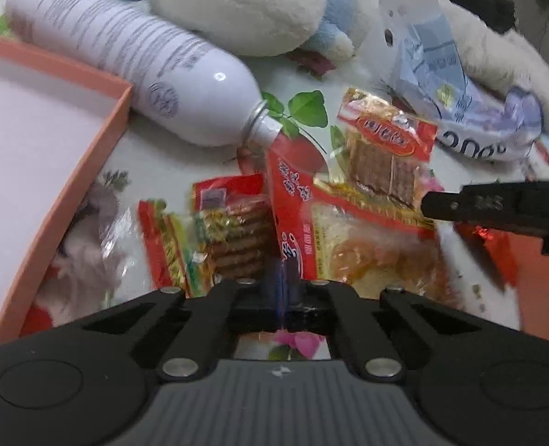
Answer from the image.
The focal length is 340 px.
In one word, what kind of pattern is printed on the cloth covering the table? Floral
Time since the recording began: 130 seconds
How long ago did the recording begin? 130 seconds ago
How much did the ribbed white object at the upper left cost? The photo can't show what it cost.
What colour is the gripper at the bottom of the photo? Black
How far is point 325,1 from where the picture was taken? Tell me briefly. Relative to the camera, point 325,1 sits at a depth of 0.223 m.
